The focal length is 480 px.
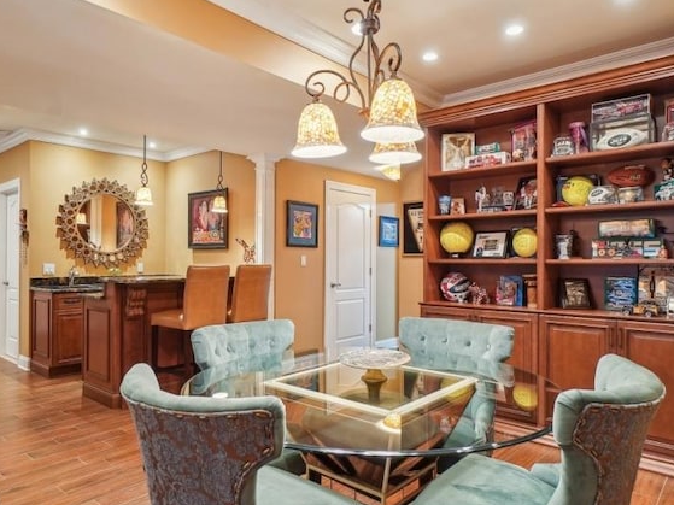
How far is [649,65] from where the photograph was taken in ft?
9.13

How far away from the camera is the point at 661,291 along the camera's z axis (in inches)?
116

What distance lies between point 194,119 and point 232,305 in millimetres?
1613

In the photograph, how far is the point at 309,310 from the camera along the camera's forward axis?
5.31m

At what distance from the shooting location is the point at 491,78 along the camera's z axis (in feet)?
12.3

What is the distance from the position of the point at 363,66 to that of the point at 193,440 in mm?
2958

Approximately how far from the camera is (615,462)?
3.85 ft

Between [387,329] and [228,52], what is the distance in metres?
4.75

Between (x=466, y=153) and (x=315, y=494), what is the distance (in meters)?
2.85

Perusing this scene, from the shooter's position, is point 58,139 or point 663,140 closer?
point 663,140

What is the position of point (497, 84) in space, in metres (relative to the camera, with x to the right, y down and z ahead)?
(1.27, -1.33, 3.84)

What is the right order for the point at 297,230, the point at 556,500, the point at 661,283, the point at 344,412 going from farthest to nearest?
the point at 297,230, the point at 661,283, the point at 344,412, the point at 556,500

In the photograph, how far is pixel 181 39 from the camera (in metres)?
2.36

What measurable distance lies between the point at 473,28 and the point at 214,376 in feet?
8.20

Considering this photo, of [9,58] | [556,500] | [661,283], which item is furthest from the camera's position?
[661,283]

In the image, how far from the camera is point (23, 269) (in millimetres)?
5103

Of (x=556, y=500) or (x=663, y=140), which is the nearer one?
(x=556, y=500)

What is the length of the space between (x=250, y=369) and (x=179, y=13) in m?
1.79

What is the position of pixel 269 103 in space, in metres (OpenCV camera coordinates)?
(-0.47, -1.04, 3.31)

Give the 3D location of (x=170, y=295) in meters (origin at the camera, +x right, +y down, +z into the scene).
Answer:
(-1.51, 0.39, 4.26)

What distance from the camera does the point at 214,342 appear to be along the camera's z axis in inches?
91.5

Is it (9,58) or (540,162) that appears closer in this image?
(9,58)

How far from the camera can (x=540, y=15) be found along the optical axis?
2.78 meters
